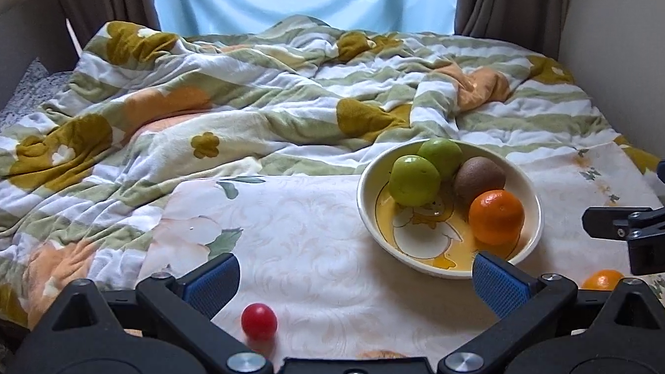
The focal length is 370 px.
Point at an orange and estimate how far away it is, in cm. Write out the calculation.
Position in the image: (497, 214)
Edges: (496, 189), (496, 245)
Size in the image = 245 - 189 = 56 px
Real size ~ 5.3 cm
Depth = focal length * real size / size in the image = 370 * 5.3 / 56 = 35.0 cm
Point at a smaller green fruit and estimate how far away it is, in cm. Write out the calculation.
Position in the image: (439, 151)
Edges: (428, 140), (457, 168)
Size in the image = sqrt((457 - 428)**2 + (168 - 140)**2) = 40 px
Real size ~ 4.5 cm
Depth = focal length * real size / size in the image = 370 * 4.5 / 40 = 41.6 cm
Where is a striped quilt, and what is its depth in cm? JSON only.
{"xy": [65, 196], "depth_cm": 64.2}
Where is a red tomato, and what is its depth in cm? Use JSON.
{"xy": [257, 319], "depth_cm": 27.1}
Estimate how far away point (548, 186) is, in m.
0.42
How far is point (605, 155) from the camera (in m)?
0.46
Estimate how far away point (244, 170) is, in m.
0.71
